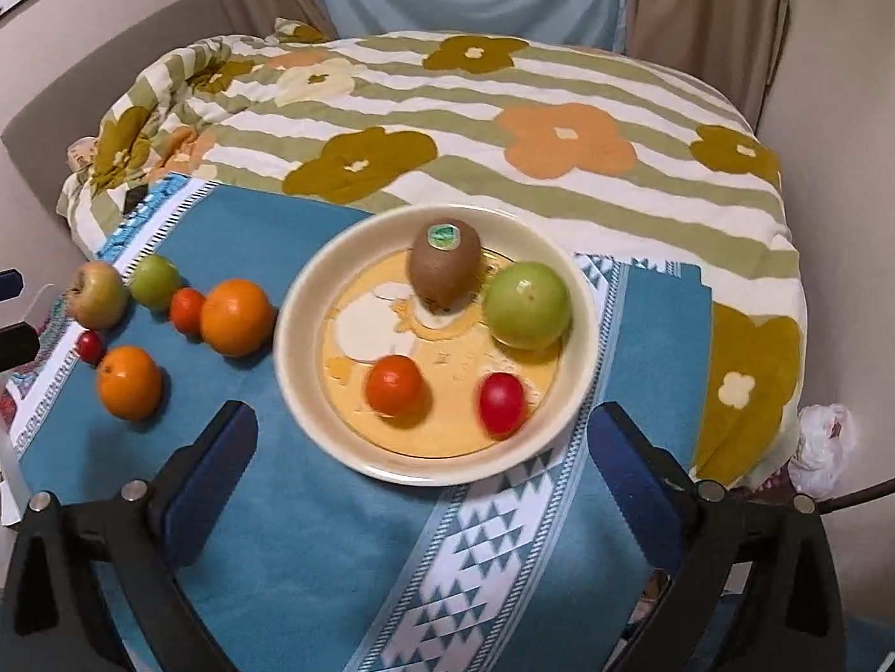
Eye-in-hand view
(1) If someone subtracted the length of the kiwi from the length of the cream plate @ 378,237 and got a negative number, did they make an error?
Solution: Yes
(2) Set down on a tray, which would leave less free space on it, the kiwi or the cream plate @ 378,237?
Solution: The cream plate
